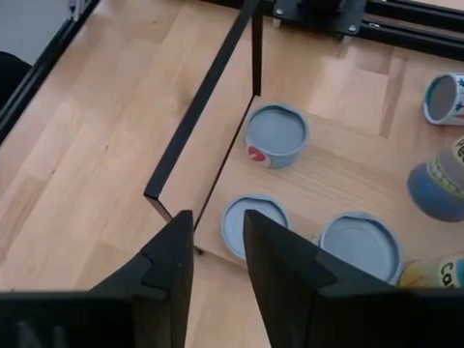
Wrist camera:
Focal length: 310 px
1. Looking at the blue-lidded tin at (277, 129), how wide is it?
6.3 centimetres.
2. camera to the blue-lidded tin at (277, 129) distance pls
33.1 centimetres.
